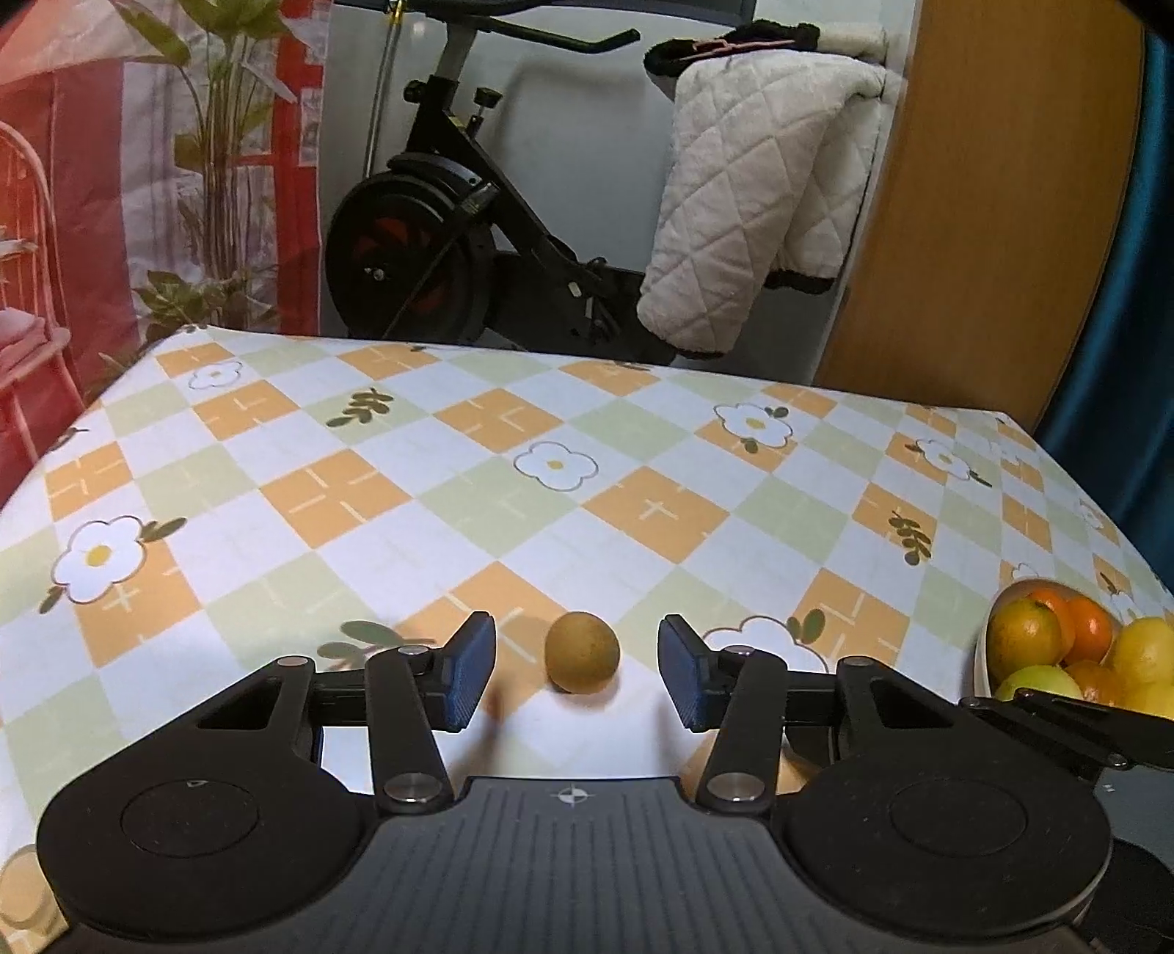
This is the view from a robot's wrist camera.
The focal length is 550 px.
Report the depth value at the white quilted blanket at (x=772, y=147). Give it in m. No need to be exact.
0.58 metres.
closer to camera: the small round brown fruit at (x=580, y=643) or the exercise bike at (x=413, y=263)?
The small round brown fruit.
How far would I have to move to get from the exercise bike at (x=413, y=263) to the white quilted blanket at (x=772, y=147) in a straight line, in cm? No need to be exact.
76 centimetres.
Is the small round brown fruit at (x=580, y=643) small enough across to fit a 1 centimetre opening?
No.
